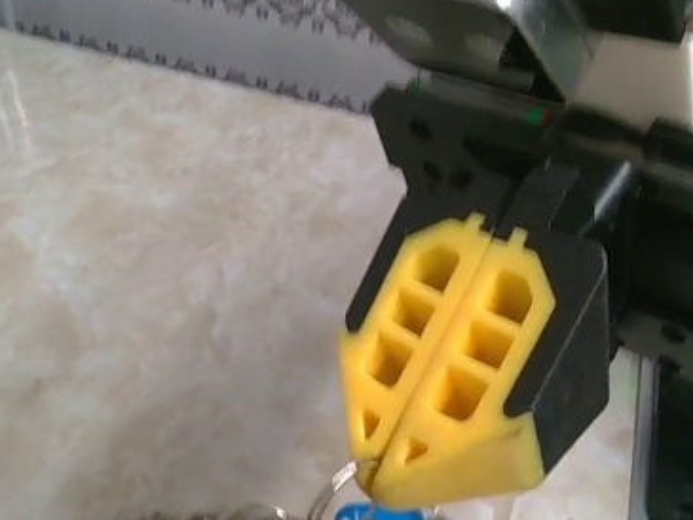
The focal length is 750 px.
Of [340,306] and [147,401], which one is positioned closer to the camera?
[147,401]

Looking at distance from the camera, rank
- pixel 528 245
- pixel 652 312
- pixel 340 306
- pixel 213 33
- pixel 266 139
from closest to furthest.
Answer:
pixel 528 245, pixel 652 312, pixel 340 306, pixel 266 139, pixel 213 33

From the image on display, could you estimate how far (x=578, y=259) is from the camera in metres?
0.152

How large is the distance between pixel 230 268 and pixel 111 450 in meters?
0.168

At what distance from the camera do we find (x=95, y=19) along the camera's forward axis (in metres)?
0.838

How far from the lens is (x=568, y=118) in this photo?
0.569ft

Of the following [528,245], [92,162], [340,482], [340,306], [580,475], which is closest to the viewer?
[528,245]

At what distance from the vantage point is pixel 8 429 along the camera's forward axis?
43.1cm

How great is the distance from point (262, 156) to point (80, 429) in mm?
303

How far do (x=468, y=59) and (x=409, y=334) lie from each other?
5.9 cm

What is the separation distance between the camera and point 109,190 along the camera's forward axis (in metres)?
0.606

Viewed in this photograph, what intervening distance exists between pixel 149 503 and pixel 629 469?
28.1 cm

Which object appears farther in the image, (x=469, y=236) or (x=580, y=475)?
(x=580, y=475)

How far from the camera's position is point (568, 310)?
14.9 centimetres

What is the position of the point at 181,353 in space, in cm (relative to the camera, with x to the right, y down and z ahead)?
(-10.7, 6.1, 48.4)

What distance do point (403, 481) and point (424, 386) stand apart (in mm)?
21

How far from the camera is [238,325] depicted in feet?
1.656

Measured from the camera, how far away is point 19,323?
0.493 m

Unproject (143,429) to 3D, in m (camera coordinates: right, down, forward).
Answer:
(-0.120, 0.101, 0.438)

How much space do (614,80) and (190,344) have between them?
378 millimetres

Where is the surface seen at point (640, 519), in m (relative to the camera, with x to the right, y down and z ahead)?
(0.168, 0.148, 0.412)

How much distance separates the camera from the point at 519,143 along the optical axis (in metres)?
0.170

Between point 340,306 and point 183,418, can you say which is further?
point 340,306
